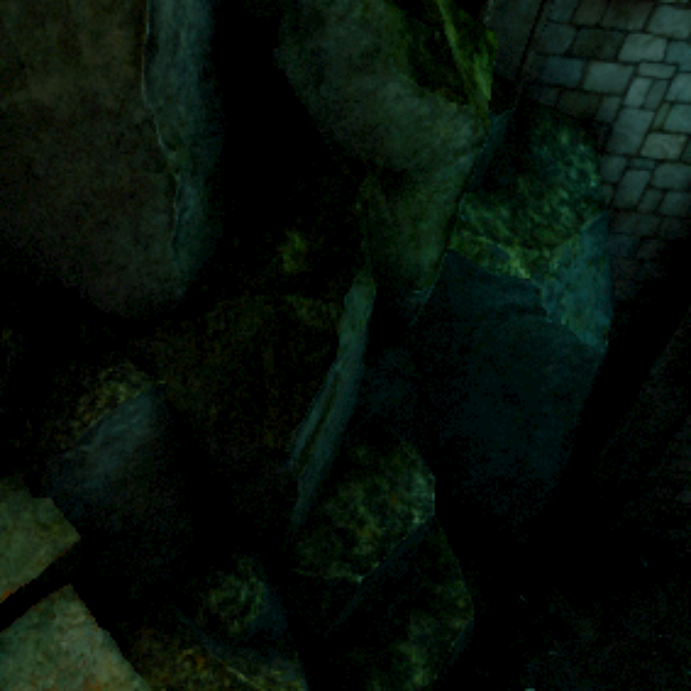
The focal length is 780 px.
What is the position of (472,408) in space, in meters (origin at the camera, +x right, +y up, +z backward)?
(1.24, -0.57, -8.22)

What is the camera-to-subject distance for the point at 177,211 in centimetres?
415

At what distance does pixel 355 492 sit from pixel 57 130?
3787 millimetres

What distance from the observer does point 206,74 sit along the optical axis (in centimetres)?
436

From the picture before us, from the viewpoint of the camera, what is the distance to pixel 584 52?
24.6 feet

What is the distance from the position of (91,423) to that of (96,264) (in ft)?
2.90

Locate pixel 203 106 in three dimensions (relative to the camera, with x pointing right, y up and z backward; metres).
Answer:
(-0.84, 1.42, -4.39)

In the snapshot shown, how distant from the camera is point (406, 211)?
5.28 m

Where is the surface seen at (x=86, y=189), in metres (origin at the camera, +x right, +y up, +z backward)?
(-1.38, 0.84, -3.95)

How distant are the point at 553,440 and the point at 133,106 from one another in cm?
630

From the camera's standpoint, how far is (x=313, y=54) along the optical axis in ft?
15.3

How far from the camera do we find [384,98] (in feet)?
16.1

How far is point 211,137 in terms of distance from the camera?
4.59 metres

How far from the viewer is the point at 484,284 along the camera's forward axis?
285 inches

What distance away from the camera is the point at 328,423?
523 centimetres

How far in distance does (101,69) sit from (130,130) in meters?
0.34
